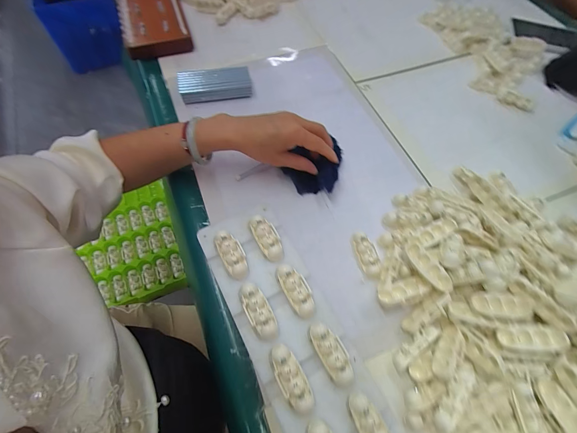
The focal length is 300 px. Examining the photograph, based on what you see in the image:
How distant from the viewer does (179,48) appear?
56.3 centimetres

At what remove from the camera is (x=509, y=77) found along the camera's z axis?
1.809 feet

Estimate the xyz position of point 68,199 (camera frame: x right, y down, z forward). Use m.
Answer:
(-0.230, -0.018, 0.309)

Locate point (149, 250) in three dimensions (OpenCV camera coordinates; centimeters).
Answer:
(-32.3, 7.9, 68.9)

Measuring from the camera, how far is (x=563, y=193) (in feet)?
1.464

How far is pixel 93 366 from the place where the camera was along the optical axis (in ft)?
0.888

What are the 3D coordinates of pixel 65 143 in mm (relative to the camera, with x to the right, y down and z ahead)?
(-264, -86, 349)

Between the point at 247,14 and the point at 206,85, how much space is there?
0.257 meters

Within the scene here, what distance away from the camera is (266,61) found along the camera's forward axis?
0.550 metres

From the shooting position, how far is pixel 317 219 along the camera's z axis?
39.6cm

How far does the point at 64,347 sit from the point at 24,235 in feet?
0.344

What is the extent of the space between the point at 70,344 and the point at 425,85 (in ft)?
2.134

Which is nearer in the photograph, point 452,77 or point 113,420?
point 113,420

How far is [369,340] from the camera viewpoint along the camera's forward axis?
333 millimetres

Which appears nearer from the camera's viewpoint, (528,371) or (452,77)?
(528,371)

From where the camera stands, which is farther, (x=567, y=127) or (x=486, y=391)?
(x=567, y=127)

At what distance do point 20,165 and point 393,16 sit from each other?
749 millimetres

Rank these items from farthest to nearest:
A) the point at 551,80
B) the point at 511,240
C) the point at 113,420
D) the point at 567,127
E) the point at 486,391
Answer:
the point at 551,80 → the point at 567,127 → the point at 511,240 → the point at 486,391 → the point at 113,420

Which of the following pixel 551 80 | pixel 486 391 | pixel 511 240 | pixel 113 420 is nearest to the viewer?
pixel 113 420

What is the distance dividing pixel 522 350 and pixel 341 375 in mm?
188

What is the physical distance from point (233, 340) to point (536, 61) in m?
0.746

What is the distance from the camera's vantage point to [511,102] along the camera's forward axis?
52.5cm

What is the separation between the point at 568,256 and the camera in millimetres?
352
